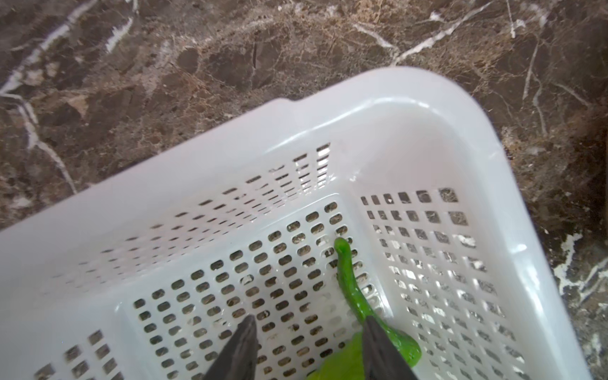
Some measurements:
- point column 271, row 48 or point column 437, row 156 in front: point column 437, row 156
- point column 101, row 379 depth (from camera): 154 millimetres
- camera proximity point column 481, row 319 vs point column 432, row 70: point column 481, row 319
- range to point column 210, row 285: 181 millimetres
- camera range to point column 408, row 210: 130 millimetres
